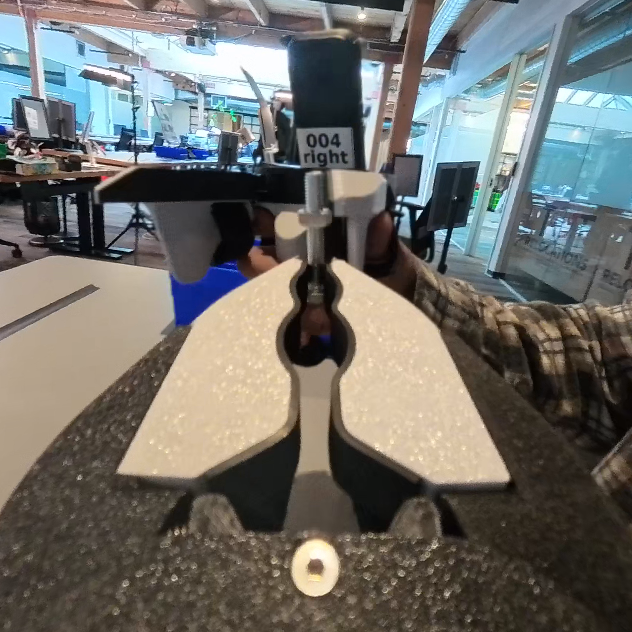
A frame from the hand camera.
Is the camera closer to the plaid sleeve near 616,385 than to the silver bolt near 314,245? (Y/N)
N
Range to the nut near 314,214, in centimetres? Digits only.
12.5
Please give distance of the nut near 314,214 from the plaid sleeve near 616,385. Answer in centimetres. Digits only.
36.7
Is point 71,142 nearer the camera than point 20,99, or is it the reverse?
point 20,99
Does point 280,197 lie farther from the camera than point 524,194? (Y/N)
N
